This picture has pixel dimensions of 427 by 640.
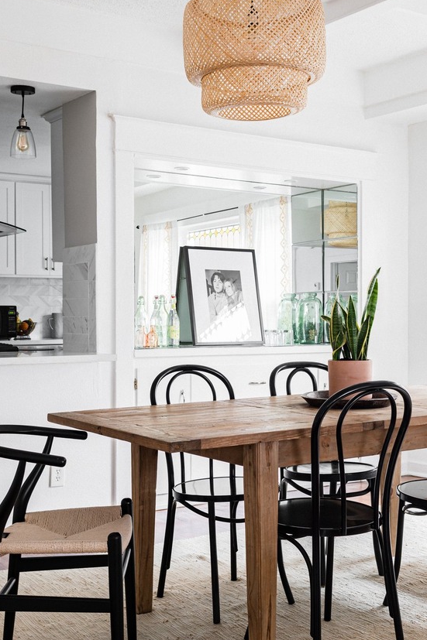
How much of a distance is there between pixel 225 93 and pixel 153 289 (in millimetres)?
4731

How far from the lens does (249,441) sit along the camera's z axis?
230cm

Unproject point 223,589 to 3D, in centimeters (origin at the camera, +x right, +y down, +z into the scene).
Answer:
(4, 105, 321)

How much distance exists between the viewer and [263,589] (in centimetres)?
237

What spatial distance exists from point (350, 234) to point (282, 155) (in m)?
0.81

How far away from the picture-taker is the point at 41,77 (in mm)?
4129

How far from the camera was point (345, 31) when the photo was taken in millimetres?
4349

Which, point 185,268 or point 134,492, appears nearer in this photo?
point 134,492

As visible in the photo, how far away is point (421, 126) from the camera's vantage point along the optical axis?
5.39 m

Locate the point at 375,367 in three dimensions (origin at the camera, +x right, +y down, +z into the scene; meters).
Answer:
(1.08, 0.32, 5.43)

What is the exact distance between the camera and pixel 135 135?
14.4 feet

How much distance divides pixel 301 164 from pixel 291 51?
2.37 m

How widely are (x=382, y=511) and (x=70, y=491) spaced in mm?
2100

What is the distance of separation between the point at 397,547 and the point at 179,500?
847mm

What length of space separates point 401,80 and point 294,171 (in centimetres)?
87

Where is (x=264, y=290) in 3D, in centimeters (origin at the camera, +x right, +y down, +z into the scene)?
(41, -24, 653)

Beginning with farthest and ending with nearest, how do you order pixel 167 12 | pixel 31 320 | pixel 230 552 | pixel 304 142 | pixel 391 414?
pixel 31 320, pixel 304 142, pixel 167 12, pixel 230 552, pixel 391 414

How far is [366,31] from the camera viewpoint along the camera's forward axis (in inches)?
174

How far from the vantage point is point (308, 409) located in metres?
2.97

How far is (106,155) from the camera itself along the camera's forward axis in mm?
4360

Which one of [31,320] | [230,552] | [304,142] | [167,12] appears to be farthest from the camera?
[31,320]

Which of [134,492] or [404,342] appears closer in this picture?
[134,492]
